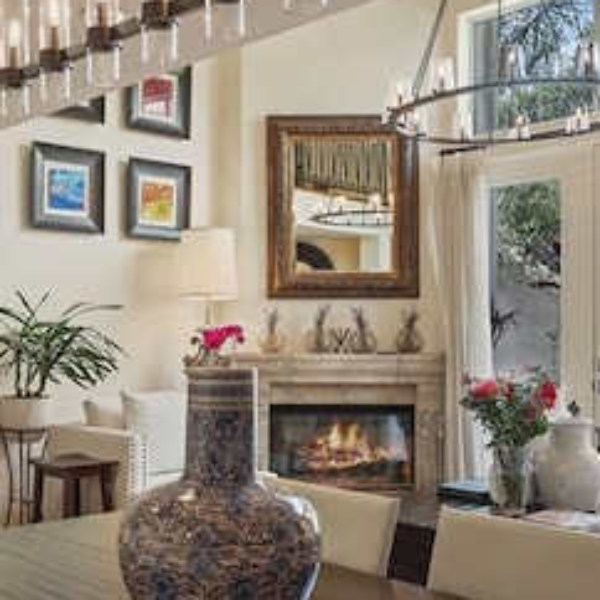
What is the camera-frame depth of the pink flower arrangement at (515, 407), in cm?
333.6
